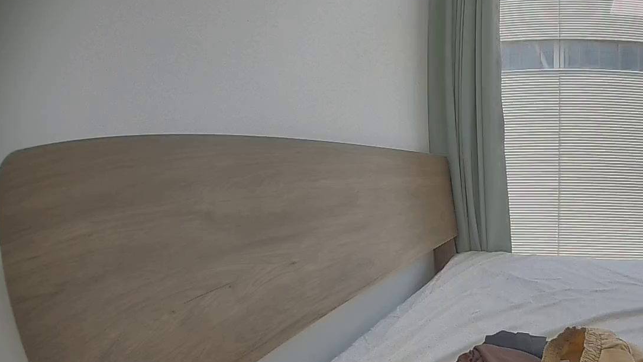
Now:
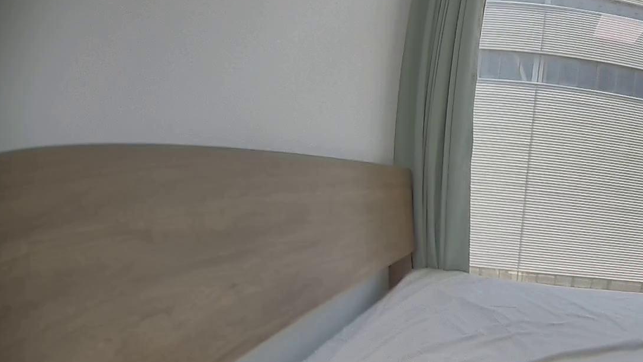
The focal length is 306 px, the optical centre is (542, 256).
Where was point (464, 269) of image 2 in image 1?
[507, 250]
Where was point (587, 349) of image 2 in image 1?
[633, 309]
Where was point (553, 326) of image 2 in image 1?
[598, 292]
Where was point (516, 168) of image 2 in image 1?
[548, 155]
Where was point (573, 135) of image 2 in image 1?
[601, 109]
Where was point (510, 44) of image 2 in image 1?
[529, 33]
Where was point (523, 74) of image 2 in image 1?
[545, 62]
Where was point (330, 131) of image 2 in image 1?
[369, 124]
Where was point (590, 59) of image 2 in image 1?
[610, 33]
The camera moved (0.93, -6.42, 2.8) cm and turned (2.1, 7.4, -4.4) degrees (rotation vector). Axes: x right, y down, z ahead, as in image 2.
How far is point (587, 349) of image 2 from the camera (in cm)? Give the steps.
In image 1: (633, 309)
Lens distortion: small
With the camera's turn undone = (633, 309) rotated by (-2.1, -7.4, 4.4) degrees = (587, 324)
Disparity in y = 324 - 349 = -25 px
Pixels from centre = 324 - 256 = 68 px
Depth = (focal length * move down - pixels from centre * move ahead) / disparity = (306 * (-6.42) - 68 * 2.8) / (-25) = (-1964.52 - 190.4) / (-25) = -2154.92 / (-25) = 86.2 cm
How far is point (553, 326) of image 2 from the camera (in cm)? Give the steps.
In image 1: (598, 292)
Lens distortion: small
With the camera's turn undone = (598, 292) rotated by (-2.1, -7.4, 4.4) degrees = (555, 305)
Disparity in y = 305 - 326 = -21 px
Pixels from centre = 305 - 256 = 49 px
Depth = (focal length * move down - pixels from centre * move ahead) / disparity = (306 * (-6.42) - 49 * 2.8) / (-21) = (-1964.52 - 137.2) / (-21) = -2101.72 / (-21) = 100.1 cm
